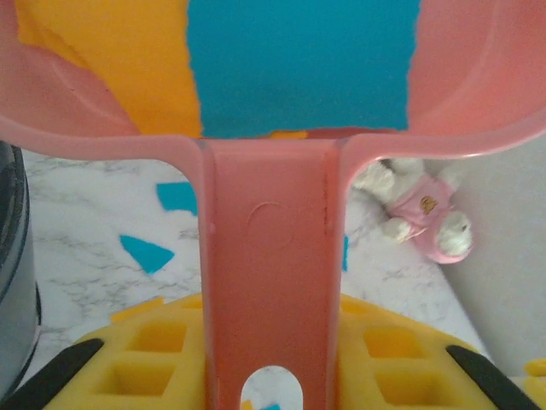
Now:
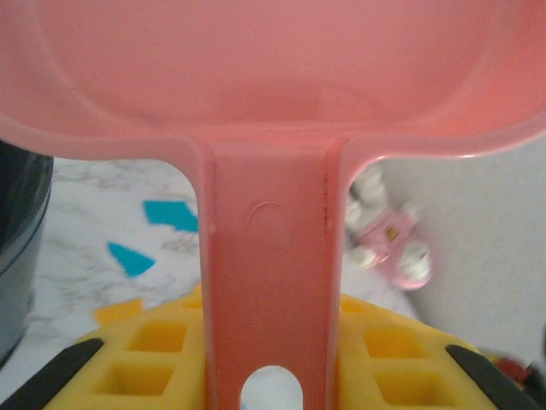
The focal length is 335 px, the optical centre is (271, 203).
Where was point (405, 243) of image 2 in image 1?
[444, 214]
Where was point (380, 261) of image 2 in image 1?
[416, 235]
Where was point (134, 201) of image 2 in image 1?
[145, 184]
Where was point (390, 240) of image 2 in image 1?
[426, 211]
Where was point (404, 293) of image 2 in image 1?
[441, 267]
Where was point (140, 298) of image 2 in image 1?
[160, 297]
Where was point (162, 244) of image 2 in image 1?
[180, 233]
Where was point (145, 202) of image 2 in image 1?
[158, 186]
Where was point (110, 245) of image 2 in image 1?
[122, 239]
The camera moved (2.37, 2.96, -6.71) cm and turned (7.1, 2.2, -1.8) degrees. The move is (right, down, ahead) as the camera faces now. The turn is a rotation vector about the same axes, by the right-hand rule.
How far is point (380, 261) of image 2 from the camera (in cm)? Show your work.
Match in image 1: (416, 235)
Lens distortion: small
With the camera's turn undone = (416, 235) rotated by (-7.1, -2.2, 1.8) degrees = (402, 281)
Disparity in x = 402 − 380 = 22 px
Pixels from centre = 402 − 271 = 131 px
Depth = (focal length × move right − pixels from centre × move ahead) ÷ disparity = (335 × 2.37 − 131 × (-6.71)) ÷ 22 = (793.95 − (-879.01)) ÷ 22 = 1672.96 ÷ 22 = 76.0 cm
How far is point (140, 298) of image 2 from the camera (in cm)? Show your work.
Match in image 1: (160, 297)
Lens distortion: small
With the camera's turn undone = (160, 297) rotated by (-7.1, -2.2, 1.8) degrees = (137, 341)
Disparity in y = 341 − 298 = 43 px
Pixels from centre = 341 − 203 = 138 px
Depth = (focal length × move down − pixels from centre × move ahead) ÷ disparity = (335 × 2.96 − 138 × (-6.71)) ÷ 43 = (991.6 − (-925.98)) ÷ 43 = 1917.58 ÷ 43 = 44.6 cm
